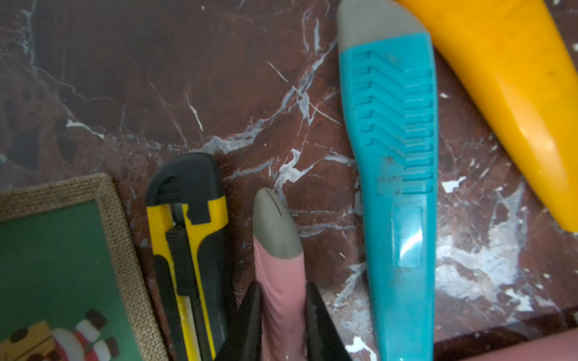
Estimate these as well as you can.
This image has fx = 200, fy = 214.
<question>What's the length of the vector from the art knife @ <278, 266> to the teal knife @ <394, 156>, in centimetres?</question>
<answer>My estimate is 6.2 cm.</answer>
<question>Looking at this photo, what's the depth of the yellow-black cutter @ <188, 237>, in centimetres?</question>
<answer>Maybe 9.6 cm.</answer>
<question>between the orange knife @ <513, 94> and the point at <93, 103> which is further from camera</question>
<answer>The point at <93, 103> is further.</answer>
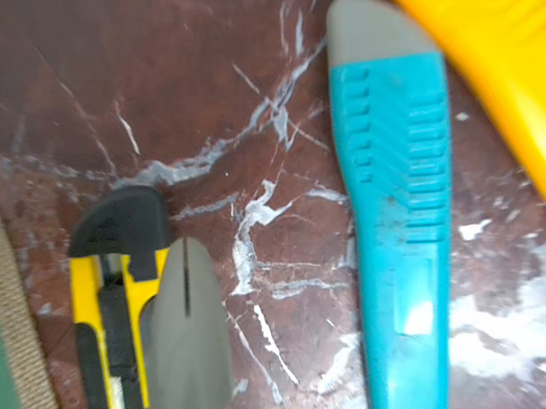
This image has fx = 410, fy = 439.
<question>What's the length of the vector from the point at <503, 76> to the point at <164, 25>, in centimetres?</question>
<answer>My estimate is 11.0 cm.</answer>
<question>Looking at this photo, what's the depth of the point at <138, 346>, in centimetres?</question>
<answer>Maybe 14.1 cm.</answer>
